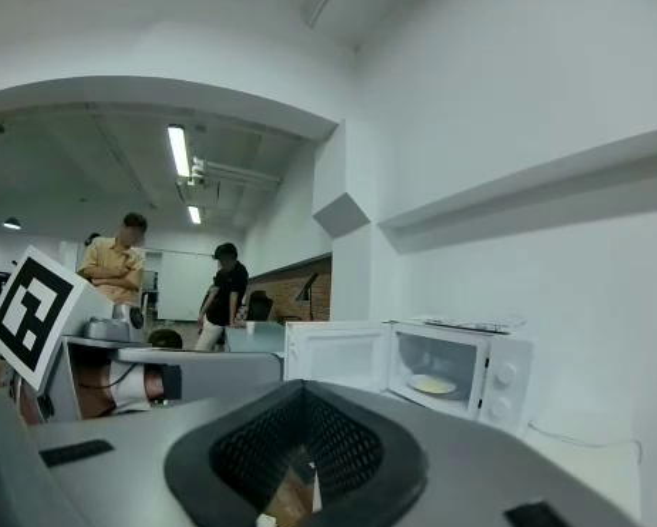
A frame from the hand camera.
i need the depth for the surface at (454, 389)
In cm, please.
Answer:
Approximately 54.7 cm.
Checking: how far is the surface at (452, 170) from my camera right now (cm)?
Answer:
Approximately 73.8 cm.
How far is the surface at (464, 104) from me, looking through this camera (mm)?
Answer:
Approximately 678 mm.
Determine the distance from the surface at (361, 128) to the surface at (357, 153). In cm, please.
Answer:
Approximately 20.1 cm.
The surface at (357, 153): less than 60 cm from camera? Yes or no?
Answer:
No.
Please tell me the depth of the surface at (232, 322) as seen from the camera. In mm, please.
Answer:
Approximately 1801 mm.
